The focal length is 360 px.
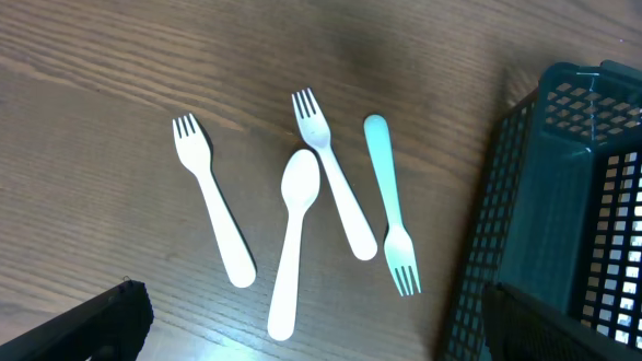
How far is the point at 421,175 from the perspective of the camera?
0.330 m

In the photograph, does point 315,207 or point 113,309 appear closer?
point 113,309

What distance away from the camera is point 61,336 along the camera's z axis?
0.065m

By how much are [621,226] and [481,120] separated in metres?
0.142

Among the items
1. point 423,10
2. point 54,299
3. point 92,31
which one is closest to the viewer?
point 54,299

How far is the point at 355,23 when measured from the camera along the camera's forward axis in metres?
0.345

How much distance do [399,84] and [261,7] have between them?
0.153 m

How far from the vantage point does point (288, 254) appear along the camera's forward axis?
0.307 m

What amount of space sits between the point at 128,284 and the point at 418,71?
322mm

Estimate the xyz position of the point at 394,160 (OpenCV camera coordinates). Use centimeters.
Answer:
(6.7, -1.9, 32.9)

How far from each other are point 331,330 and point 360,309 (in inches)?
1.19

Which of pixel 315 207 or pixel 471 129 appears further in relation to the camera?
pixel 471 129

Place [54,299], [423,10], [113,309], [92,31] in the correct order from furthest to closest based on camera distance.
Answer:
[423,10]
[92,31]
[54,299]
[113,309]

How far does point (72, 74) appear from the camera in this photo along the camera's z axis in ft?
1.019

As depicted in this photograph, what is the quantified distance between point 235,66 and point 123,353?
0.286 meters

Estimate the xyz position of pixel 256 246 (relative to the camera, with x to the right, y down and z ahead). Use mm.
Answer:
(-56, 57, 305)

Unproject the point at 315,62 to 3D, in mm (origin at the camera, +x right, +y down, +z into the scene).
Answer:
(-5, -112, 335)

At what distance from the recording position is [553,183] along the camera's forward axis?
1.107 feet

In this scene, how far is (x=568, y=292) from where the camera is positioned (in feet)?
1.057

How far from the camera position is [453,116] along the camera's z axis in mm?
342

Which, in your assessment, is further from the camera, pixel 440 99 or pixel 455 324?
pixel 440 99

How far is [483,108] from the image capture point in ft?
1.135

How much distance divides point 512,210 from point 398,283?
11.4 cm
